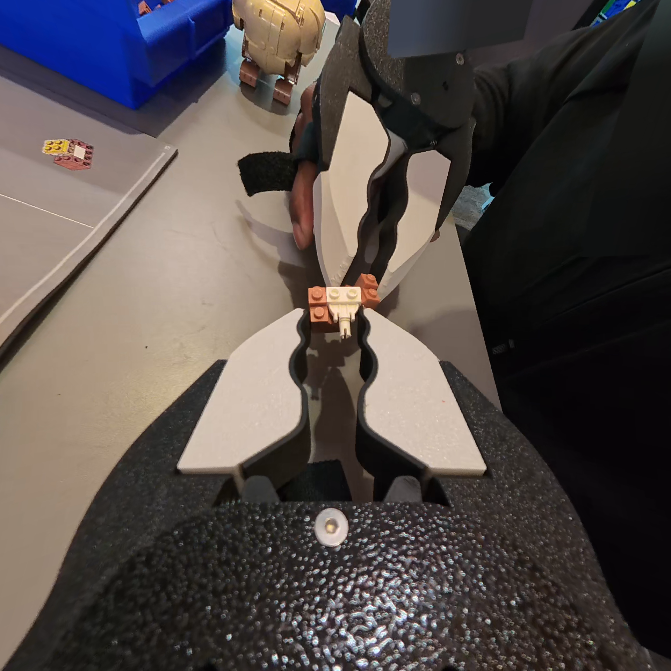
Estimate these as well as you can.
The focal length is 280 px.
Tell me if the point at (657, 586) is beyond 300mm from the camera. No
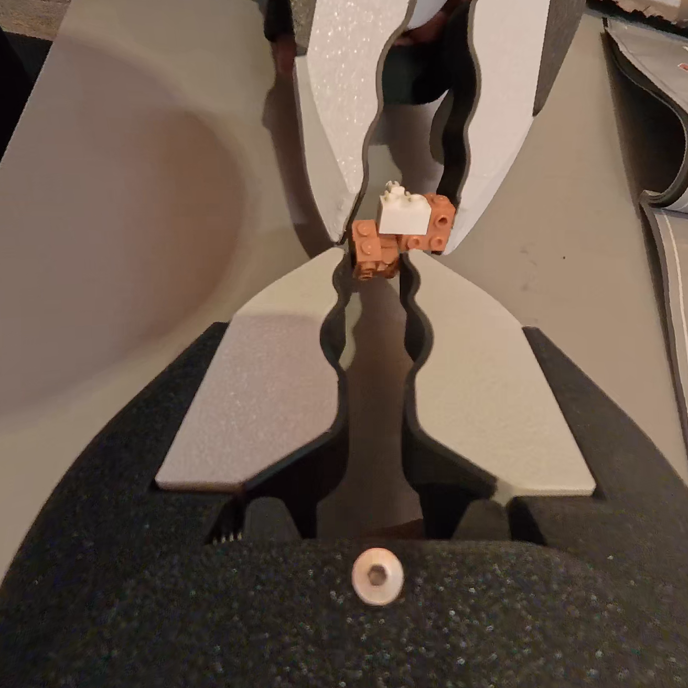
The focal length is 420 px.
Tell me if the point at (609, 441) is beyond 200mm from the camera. No
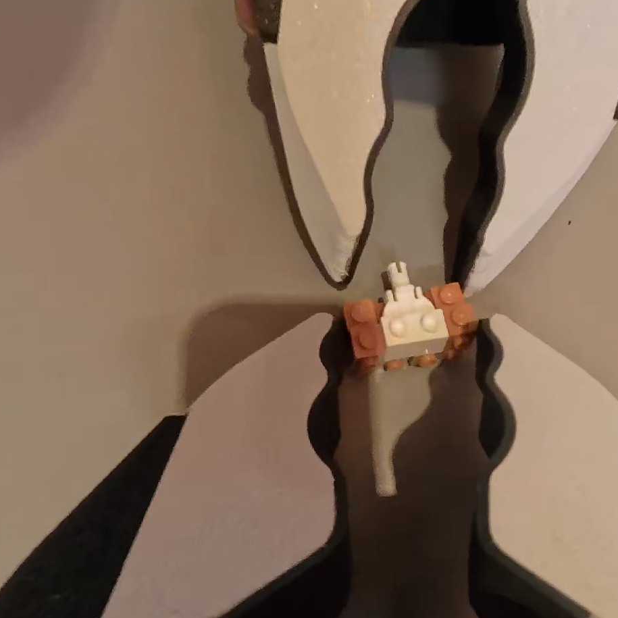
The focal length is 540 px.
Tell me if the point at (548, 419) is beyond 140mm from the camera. No
